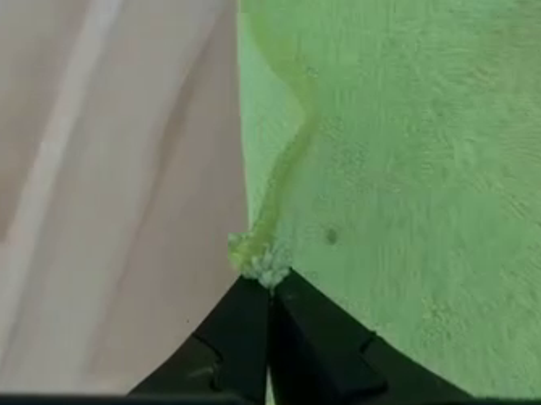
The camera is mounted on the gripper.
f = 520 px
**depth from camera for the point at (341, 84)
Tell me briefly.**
About 0.154 m from the camera.

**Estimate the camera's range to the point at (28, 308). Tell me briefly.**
It's about 0.172 m away.

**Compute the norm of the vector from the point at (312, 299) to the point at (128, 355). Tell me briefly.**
About 0.099 m.

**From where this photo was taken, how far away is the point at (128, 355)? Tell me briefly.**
The camera is 0.166 m from the point at (128, 355).

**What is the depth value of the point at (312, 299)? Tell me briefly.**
I'd say 0.089 m.

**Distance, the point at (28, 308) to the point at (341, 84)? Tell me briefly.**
Just about 0.126 m.

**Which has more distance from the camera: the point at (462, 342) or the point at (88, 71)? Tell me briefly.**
Probably the point at (88, 71).

